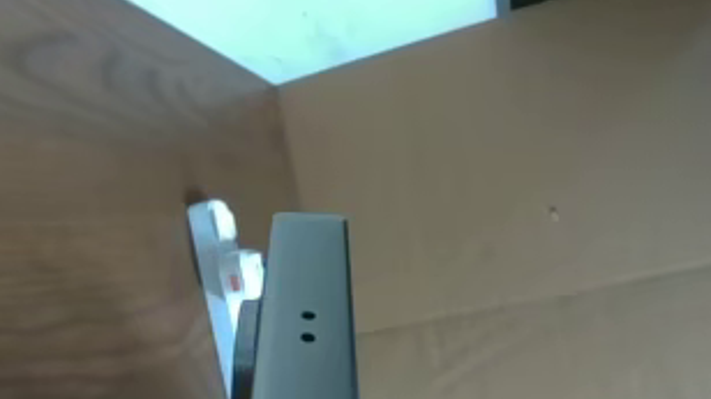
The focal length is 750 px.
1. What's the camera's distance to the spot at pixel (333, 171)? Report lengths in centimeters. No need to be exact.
about 117 cm
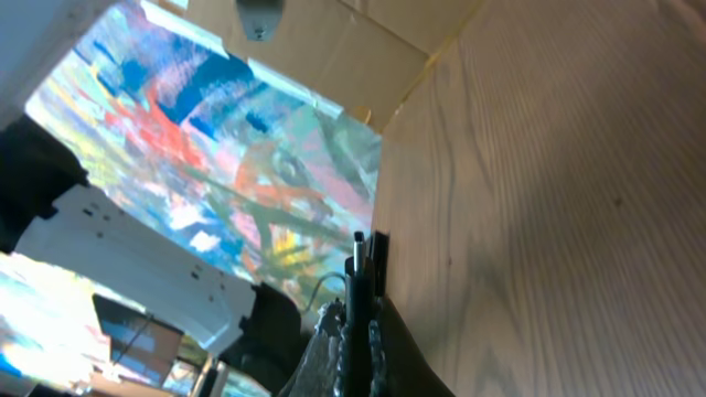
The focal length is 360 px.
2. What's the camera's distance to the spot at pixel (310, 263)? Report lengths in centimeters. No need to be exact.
about 130 cm
